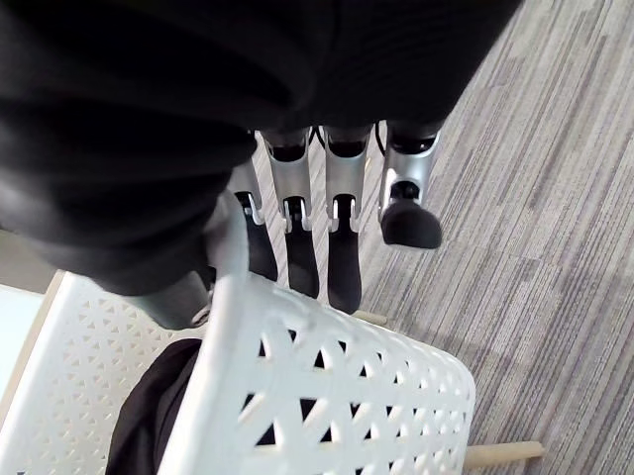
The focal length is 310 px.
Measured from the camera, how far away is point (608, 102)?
55.9 cm

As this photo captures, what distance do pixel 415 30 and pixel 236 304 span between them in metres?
0.071

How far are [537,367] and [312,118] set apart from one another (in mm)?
595

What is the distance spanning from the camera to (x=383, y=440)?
11.3cm

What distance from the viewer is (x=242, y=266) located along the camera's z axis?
82mm

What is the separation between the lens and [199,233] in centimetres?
7.4

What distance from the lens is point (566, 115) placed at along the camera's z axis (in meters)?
0.606

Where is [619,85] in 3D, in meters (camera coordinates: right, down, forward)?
(0.574, -0.303, 0.553)

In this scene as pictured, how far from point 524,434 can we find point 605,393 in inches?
4.94

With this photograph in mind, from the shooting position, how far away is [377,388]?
11.4cm

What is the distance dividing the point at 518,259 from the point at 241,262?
638 mm

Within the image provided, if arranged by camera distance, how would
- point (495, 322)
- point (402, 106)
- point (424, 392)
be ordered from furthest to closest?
1. point (495, 322)
2. point (424, 392)
3. point (402, 106)

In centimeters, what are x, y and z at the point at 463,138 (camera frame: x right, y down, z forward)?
(38.2, -27.3, 74.6)

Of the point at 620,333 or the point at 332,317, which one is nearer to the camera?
the point at 332,317

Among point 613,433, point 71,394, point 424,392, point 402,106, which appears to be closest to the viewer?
point 402,106

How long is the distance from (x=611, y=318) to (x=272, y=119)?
61.2 centimetres

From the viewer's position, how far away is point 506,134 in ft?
2.211

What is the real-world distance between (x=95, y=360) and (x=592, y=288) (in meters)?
0.654

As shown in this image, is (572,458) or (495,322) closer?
(572,458)

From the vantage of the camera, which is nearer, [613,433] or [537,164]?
[613,433]

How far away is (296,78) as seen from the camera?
6.0cm

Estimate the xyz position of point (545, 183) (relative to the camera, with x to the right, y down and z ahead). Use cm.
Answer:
(45.4, -12.9, 58.6)

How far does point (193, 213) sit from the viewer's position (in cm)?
6.8
